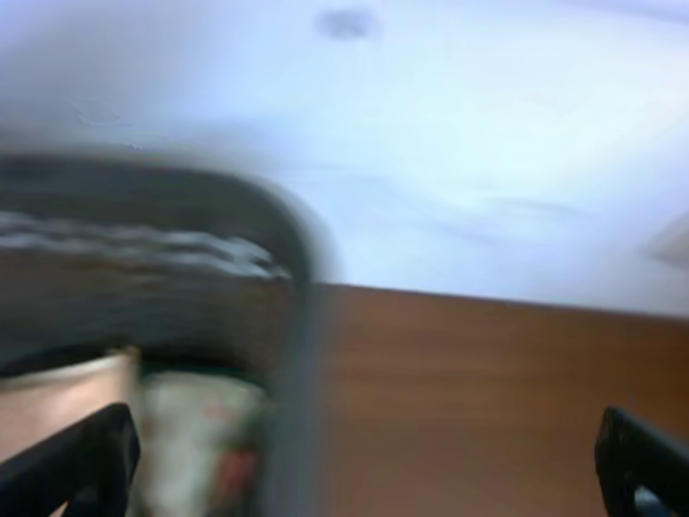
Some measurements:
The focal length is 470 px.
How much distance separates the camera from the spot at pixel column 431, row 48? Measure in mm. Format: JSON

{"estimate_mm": 270}

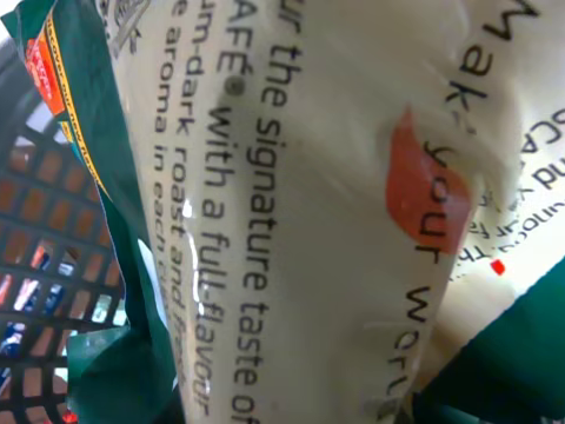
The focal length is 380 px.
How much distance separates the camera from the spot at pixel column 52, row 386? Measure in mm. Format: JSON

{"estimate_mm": 327}

